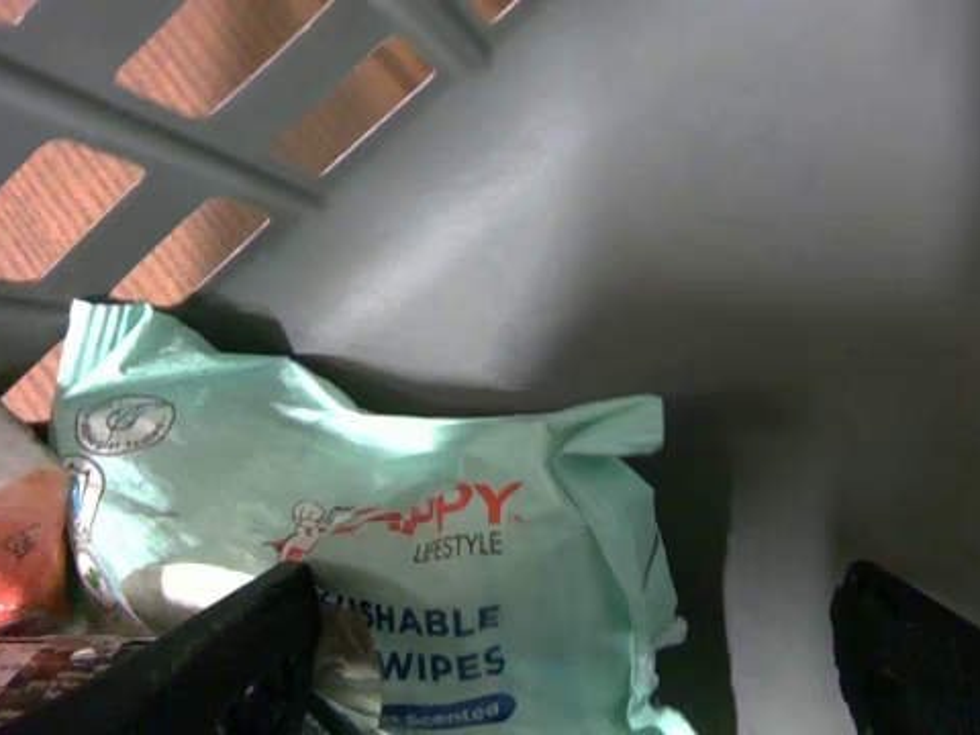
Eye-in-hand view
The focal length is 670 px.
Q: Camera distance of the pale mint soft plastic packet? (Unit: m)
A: Around 0.09 metres.
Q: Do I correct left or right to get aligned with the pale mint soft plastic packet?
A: Left.
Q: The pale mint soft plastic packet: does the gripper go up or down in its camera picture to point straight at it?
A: Up.
